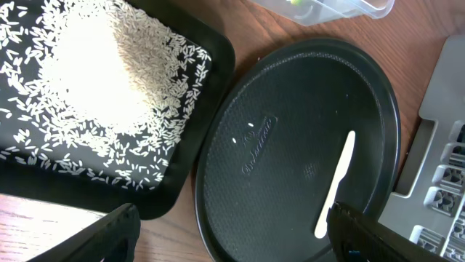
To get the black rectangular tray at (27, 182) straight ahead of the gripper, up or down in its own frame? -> Down.
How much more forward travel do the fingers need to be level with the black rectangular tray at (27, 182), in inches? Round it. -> Around 3 inches.
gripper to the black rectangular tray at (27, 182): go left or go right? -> Left.
